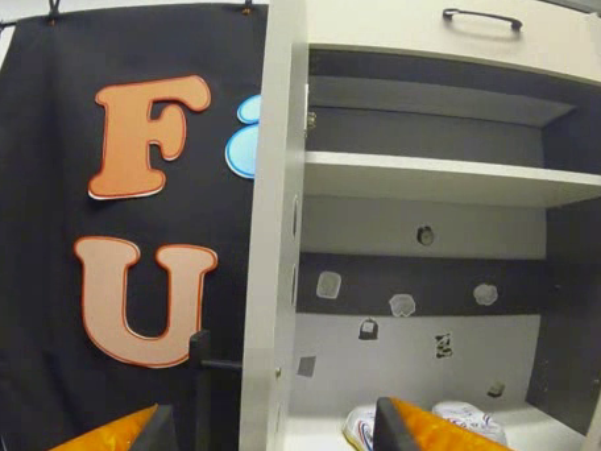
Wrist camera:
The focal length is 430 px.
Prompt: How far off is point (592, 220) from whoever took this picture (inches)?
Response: 23.5 in

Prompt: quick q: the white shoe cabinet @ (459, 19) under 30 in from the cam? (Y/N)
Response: Y

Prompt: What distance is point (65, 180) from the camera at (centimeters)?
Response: 82.2 cm

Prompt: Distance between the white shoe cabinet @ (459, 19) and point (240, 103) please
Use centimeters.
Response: 50.7 cm

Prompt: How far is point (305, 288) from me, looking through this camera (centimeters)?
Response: 73.6 cm

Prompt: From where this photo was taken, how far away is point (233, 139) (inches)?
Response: 33.3 in

